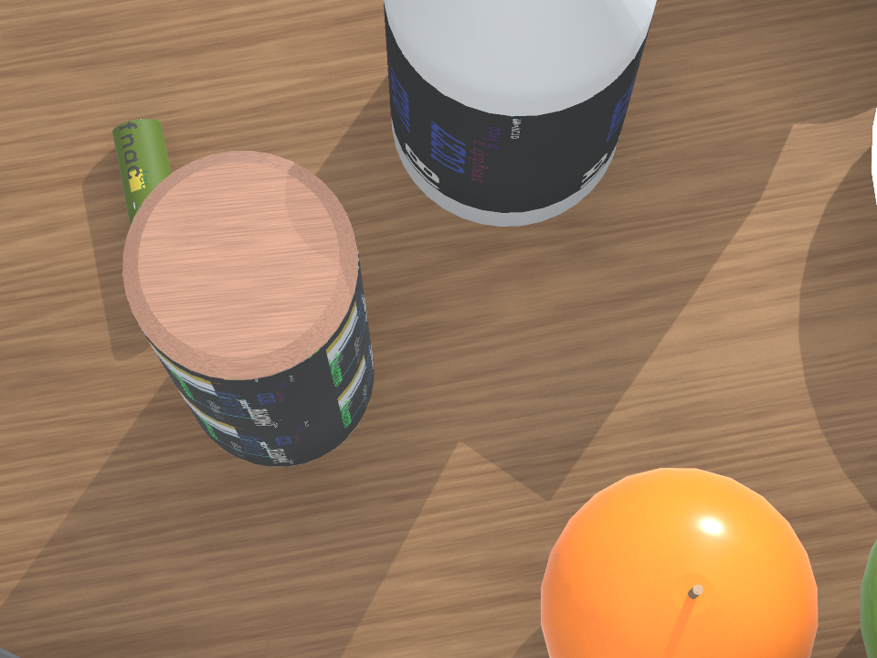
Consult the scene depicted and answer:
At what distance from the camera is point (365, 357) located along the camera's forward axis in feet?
1.82

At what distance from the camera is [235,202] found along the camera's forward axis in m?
0.48

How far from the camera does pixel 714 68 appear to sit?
63.0 cm

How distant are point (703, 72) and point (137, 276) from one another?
219mm

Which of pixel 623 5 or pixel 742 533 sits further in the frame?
pixel 742 533

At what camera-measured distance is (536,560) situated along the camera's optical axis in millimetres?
599

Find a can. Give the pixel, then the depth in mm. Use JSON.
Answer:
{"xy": [254, 304], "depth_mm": 477}

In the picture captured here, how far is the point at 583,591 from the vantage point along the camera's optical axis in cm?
54.0

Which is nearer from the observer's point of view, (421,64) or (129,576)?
(421,64)

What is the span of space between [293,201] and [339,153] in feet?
0.47

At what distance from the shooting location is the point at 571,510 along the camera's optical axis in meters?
0.60

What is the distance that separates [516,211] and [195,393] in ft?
0.43

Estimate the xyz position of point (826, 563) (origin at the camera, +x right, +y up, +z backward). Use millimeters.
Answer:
(108, -65, -599)

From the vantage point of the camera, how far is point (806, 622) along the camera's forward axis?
544mm

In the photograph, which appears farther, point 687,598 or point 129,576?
point 129,576

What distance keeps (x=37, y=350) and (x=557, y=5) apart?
0.669 feet

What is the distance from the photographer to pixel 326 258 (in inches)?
18.87

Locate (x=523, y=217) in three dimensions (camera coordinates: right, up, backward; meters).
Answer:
(0.024, 0.032, -0.611)
